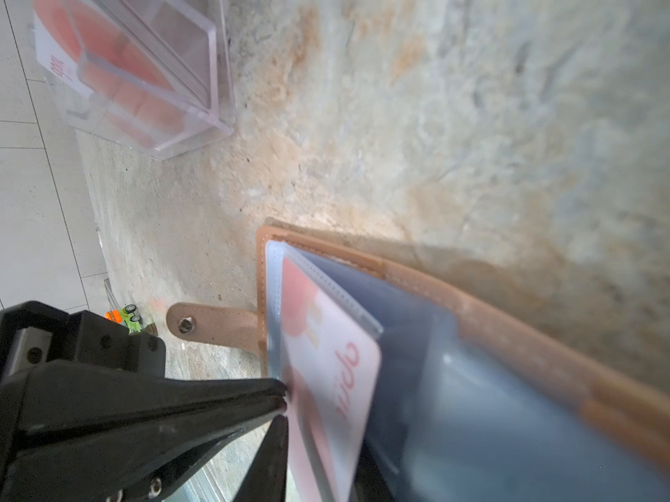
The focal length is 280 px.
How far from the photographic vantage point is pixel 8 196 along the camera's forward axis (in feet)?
1.48

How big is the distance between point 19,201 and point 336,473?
0.70 metres

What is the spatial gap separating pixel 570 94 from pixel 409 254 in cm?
3.8

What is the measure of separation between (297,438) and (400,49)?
11.9 cm

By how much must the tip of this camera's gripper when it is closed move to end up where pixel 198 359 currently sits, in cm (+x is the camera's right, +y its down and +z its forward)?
(-10.0, 2.5, 11.9)

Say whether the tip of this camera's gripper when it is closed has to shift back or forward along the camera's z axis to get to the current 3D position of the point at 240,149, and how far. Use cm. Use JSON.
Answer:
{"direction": "forward", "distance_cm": 2.3}

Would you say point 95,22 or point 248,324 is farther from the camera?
point 248,324

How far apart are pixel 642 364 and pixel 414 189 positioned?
0.05m

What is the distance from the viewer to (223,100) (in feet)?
0.36

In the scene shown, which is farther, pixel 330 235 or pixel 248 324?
pixel 248 324

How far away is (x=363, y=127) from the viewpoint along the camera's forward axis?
0.245 feet

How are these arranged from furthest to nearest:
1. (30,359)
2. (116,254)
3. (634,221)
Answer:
(116,254), (30,359), (634,221)

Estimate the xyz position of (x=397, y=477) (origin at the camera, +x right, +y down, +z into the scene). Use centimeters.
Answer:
(1.7, 5.9, 7.7)

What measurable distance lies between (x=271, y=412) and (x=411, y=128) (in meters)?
0.10

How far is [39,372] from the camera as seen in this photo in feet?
0.26

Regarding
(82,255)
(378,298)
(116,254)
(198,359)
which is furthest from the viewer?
(82,255)

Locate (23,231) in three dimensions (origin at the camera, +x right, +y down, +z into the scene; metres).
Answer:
(-0.581, -0.035, 0.475)

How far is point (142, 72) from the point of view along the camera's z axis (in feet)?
0.31

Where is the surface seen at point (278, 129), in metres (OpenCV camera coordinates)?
(-0.020, -0.039, 0.097)

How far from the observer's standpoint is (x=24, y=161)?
1.495 ft

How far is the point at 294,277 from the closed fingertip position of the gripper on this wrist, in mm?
47

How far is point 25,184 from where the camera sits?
0.46 meters

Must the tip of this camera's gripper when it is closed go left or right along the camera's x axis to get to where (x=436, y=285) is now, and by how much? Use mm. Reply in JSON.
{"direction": "right", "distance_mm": 32}

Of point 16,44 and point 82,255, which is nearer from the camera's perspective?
point 16,44

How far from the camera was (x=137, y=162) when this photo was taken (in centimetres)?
22.2

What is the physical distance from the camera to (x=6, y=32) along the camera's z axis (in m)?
0.41

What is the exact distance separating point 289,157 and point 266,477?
0.09 m
